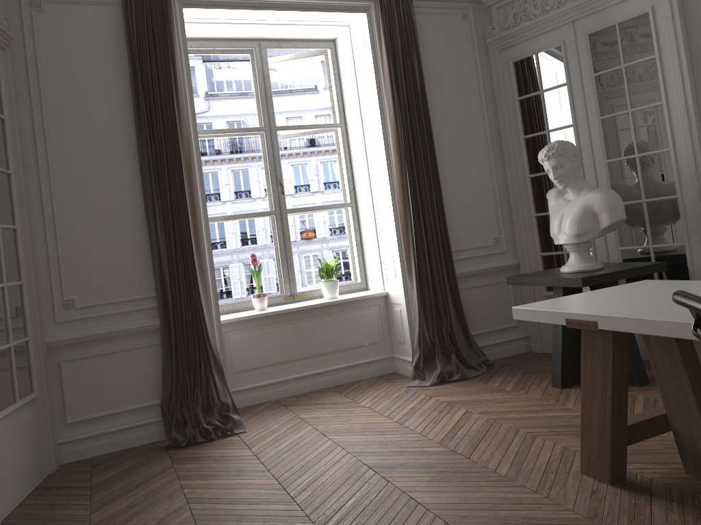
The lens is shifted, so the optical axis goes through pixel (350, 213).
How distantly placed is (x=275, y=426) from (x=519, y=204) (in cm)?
273

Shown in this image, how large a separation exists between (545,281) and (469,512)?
1.94 meters

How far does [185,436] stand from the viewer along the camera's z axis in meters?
3.91

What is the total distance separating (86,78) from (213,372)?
2177 millimetres

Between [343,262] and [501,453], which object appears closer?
[501,453]

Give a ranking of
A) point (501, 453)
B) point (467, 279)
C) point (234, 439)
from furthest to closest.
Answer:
1. point (467, 279)
2. point (234, 439)
3. point (501, 453)

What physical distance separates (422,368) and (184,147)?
8.00 ft

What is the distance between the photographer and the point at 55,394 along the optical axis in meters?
3.87

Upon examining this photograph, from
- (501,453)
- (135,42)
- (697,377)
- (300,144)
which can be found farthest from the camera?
(300,144)

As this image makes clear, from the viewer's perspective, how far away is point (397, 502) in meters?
2.66

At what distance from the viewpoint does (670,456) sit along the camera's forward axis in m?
2.77

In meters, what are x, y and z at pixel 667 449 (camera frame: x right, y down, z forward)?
(1.49, 1.11, 2.85)

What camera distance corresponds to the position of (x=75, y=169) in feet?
13.2

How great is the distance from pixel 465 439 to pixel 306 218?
524 cm

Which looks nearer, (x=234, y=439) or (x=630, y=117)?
(x=234, y=439)

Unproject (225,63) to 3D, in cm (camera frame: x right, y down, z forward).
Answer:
(-168, -202, 813)

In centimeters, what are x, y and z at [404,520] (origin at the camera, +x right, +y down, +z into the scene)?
(22, 126, 248)

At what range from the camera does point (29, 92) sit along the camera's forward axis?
3969 mm

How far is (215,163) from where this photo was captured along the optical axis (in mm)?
7966

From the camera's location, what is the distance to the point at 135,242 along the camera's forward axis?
4137 millimetres

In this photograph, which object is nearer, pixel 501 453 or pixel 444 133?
pixel 501 453

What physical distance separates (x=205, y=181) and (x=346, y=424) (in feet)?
15.6

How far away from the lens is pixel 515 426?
3.42 meters
